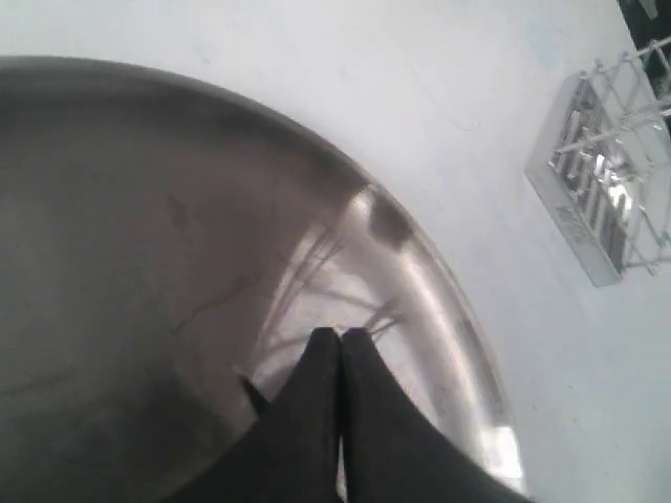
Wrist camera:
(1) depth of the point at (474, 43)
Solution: around 35.1 centimetres
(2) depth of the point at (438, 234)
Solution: around 24.8 centimetres
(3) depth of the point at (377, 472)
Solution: around 6.5 centimetres
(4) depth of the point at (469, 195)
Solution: around 27.9 centimetres
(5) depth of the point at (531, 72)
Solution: around 40.7 centimetres
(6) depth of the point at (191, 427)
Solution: around 13.7 centimetres
